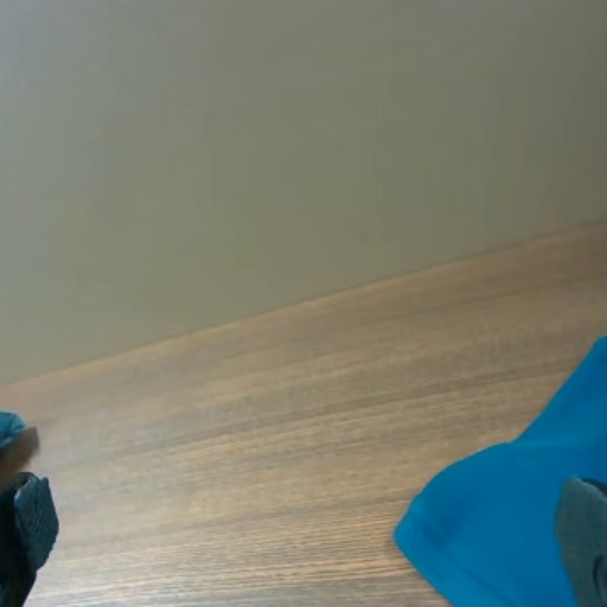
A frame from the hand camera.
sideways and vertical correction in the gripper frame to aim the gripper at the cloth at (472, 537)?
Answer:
86 millimeters to the right, 157 millimeters down
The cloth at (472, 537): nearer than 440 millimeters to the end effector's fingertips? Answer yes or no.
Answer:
Yes
